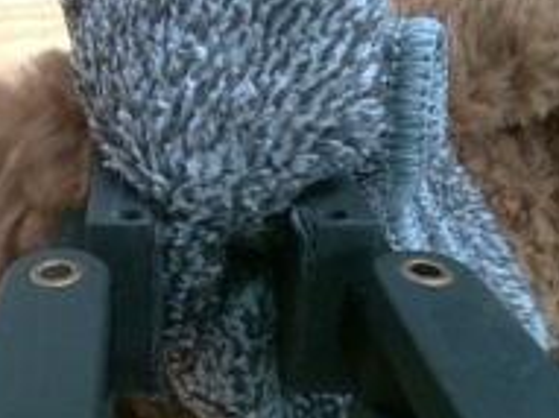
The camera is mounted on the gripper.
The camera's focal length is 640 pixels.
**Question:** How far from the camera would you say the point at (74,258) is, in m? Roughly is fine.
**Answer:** 0.08 meters

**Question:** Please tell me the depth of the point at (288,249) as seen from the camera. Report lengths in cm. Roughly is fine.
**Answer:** 9 centimeters

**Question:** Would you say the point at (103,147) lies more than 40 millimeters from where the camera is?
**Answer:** yep

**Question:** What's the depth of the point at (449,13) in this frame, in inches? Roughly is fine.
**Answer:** 7 inches

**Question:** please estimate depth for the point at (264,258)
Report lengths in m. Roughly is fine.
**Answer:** 0.10 meters

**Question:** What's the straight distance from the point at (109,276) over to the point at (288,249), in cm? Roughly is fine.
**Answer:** 3 centimeters

